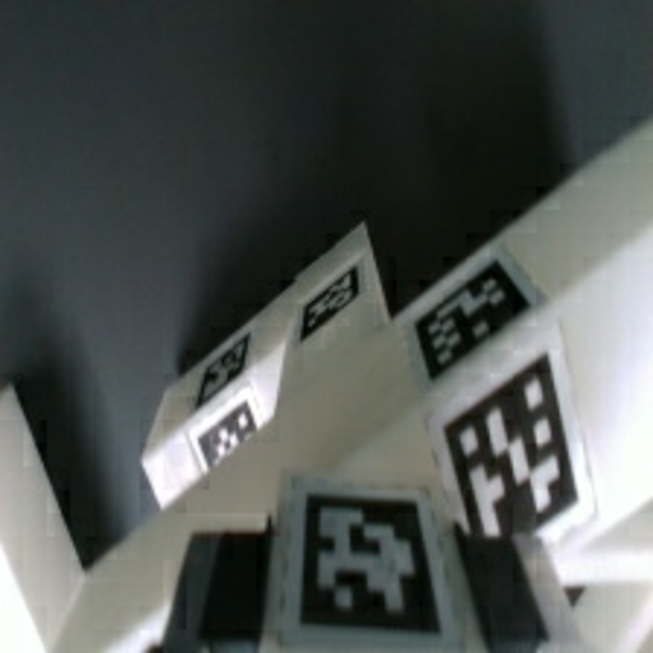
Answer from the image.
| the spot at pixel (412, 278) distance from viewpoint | 181 millimetres |
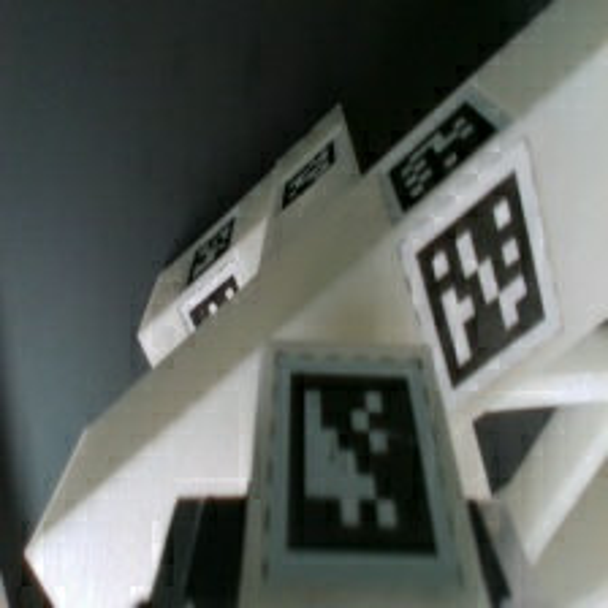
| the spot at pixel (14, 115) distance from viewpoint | 179 millimetres |
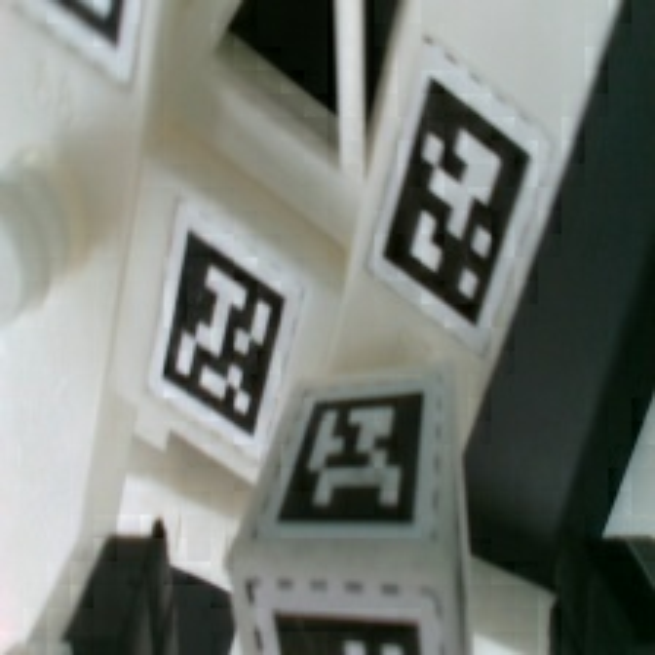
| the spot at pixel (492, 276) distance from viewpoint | 87 millimetres |
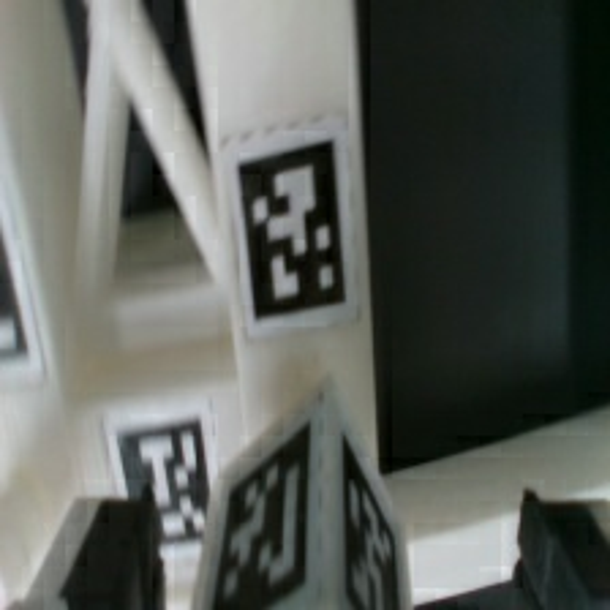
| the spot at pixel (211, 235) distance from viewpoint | 99 millimetres |
